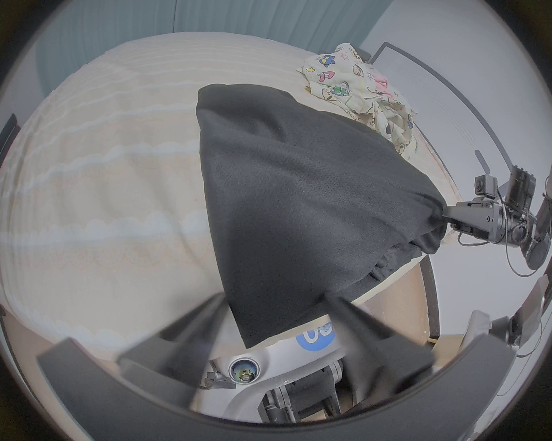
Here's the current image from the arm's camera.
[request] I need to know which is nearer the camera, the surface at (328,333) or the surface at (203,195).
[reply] The surface at (203,195).
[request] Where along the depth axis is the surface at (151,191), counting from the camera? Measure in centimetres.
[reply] 9 centimeters.
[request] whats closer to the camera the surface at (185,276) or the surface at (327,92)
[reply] The surface at (185,276).
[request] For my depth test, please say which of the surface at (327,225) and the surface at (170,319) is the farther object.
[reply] The surface at (327,225).
